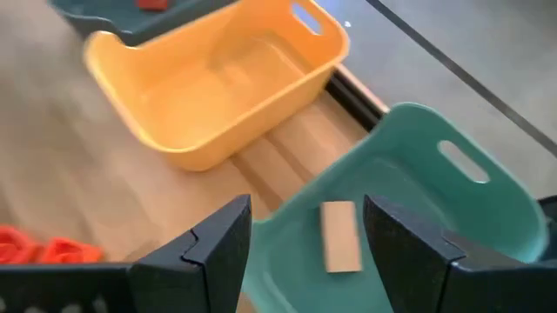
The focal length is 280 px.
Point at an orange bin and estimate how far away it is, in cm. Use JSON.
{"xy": [204, 87], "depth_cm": 31.6}
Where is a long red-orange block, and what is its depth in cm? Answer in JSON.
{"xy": [66, 250], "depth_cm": 21.7}
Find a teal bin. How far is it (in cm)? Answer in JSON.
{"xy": [397, 168], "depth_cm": 29.1}
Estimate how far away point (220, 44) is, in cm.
32.6
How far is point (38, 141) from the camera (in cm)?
27.6
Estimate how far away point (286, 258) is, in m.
0.25
